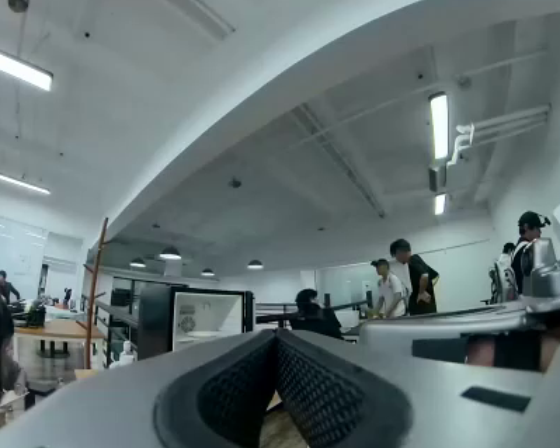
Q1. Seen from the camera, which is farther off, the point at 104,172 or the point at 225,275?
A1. the point at 225,275

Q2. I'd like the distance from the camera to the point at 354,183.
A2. approximately 404 centimetres

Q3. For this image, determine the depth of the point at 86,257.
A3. approximately 391 centimetres

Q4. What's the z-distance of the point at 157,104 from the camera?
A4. approximately 237 centimetres

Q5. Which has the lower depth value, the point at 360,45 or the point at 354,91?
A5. the point at 360,45

